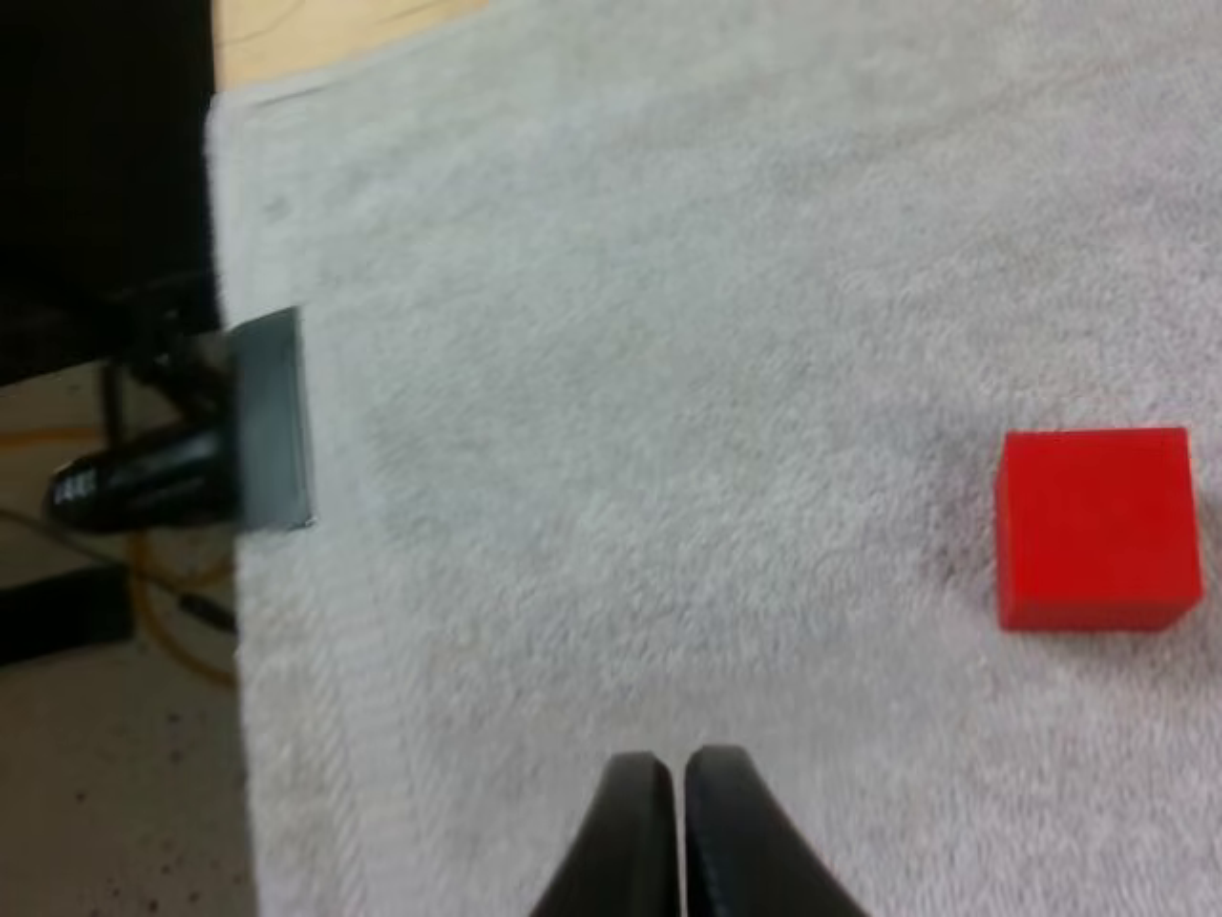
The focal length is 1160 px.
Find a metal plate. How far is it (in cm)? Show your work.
Pixel: (273, 423)
Endpoints: (235, 423), (304, 418)
Apparent size = sqrt((304 - 235)^2 + (423 - 418)^2) = 69 px
Physical size: about 2.1 cm
Depth = focal length * physical size / apparent size = 1160 * 2.1 / 69 = 35.3 cm
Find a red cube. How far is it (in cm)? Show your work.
Pixel: (1093, 530)
Endpoints: (1096, 430), (1100, 631)
Apparent size = sqrt((1100 - 1096)^2 + (631 - 430)^2) = 201 px
Physical size: about 4.7 cm
Depth = focal length * physical size / apparent size = 1160 * 4.7 / 201 = 27.1 cm
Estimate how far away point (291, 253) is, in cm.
36.1
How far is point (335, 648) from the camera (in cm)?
32.0
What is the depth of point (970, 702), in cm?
27.9
